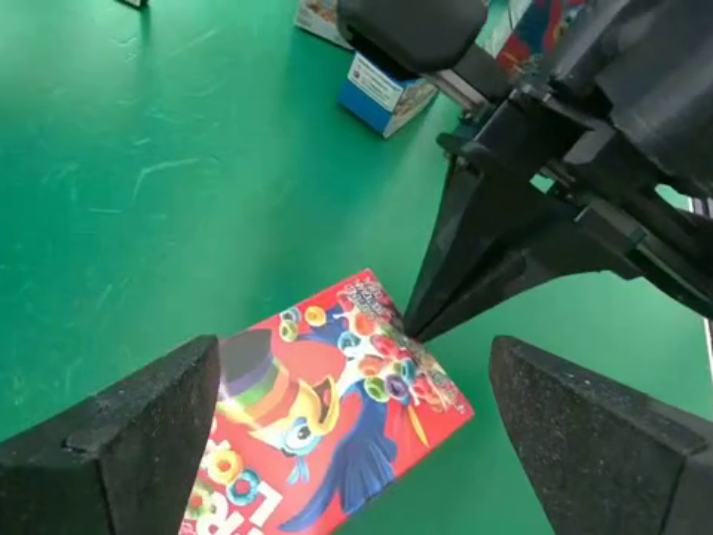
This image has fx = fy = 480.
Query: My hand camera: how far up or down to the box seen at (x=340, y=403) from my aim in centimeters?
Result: Down 5.6 cm
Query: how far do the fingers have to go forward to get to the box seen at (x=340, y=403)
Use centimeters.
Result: Approximately 6.2 cm
